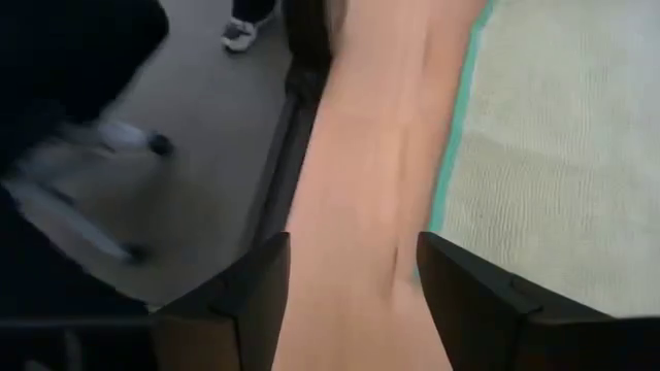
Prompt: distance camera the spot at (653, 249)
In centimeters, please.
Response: 16.3

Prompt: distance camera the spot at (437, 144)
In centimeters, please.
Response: 18.7

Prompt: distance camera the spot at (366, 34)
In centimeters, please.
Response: 22.2

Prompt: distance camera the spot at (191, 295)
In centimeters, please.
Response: 6.5

